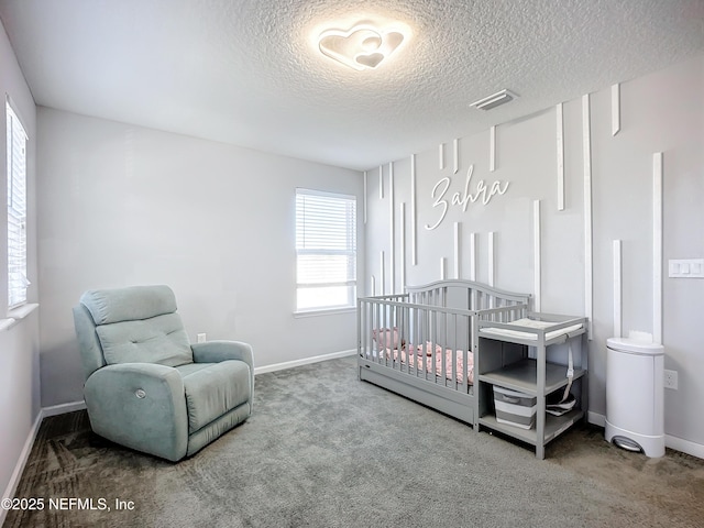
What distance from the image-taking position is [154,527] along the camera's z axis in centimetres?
155

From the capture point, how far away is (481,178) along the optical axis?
326cm

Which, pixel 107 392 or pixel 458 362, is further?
pixel 458 362

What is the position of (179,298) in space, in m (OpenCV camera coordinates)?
(-1.61, 0.32, 3.27)

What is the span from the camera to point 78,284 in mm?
2797

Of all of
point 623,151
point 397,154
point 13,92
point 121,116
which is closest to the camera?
point 13,92

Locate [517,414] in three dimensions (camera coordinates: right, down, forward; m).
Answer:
(1.06, 0.96, 2.23)

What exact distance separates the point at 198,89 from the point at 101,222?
4.66ft

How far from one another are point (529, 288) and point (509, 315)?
0.29m

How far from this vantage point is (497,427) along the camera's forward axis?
2.29 meters

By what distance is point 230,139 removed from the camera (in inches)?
134

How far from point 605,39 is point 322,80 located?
159 centimetres

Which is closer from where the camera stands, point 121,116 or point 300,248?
point 121,116

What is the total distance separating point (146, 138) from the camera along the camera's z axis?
3090 millimetres

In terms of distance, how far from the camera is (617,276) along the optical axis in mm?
2385

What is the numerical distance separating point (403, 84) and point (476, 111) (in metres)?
0.80

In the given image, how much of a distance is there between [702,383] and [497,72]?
88.5 inches

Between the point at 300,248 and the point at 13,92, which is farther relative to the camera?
the point at 300,248

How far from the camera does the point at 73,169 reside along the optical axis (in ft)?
9.09

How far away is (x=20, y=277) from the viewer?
2.16 meters

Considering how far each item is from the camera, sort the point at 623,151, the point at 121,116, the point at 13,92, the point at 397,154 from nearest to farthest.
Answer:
the point at 13,92
the point at 623,151
the point at 121,116
the point at 397,154

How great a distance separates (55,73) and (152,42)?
86 centimetres

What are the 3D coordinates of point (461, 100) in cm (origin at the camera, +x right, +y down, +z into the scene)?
(81, -121, 258)
